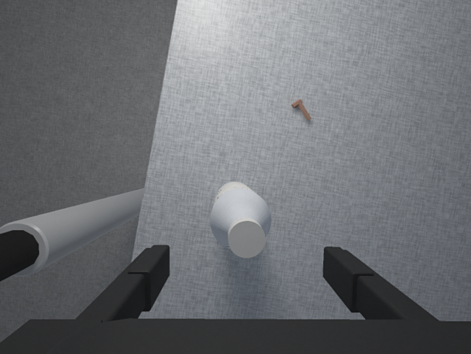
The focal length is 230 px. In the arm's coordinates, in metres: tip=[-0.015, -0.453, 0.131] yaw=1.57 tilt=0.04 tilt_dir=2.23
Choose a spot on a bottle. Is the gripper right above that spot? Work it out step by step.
Bottle: at (243, 229)
Going straight down, the gripper lands at: (241, 237)
Error right in the image ≈ 0.002 m
Error up in the image ≈ 0.007 m
Image right, in the arm's axes = (cos(yaw), sin(yaw)) = (cos(1.57), sin(1.57)) = (0.001, 1.000)
Image up, in the arm's axes = (-sin(yaw), cos(yaw)) = (-1.000, 0.001)
Move = error right × image right + error up × image up = 0.002 × (0.001, 1.000) + 0.007 × (-1.000, 0.001) = (-0.007, 0.002) m
Target = tip + move = (-0.015, -0.453) + (-0.007, 0.002) = (-0.022, -0.451) m
Distance to move = √((-0.007)² + 0.002²) = 0.007 m
Lined up (within 0.02 m)? 0.007 < 0.02, so yes
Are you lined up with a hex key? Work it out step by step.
Hex key: at (301, 108)
Going straight down, the gripper lands at: (241, 237)
Error right in the image ≈ 0.116 m
Error up in the image ≈ 0.157 m
Image right, in the arm's axes = (cos(yaw), sin(yaw)) = (cos(1.57), sin(1.57)) = (0.001, 1.000)
Image up, in the arm's axes = (-sin(yaw), cos(yaw)) = (-1.000, 0.001)
Move = error right × image right + error up × image up = 0.116 × (0.001, 1.000) + 0.157 × (-1.000, 0.001) = (-0.157, 0.116) m
Target = tip + move = (-0.015, -0.453) + (-0.157, 0.116) = (-0.172, -0.337) m
Distance to move = √((-0.157)² + 0.116²) = 0.195 m
Lined up (within 0.02 m)? 0.195 ≥ 0.02, so no
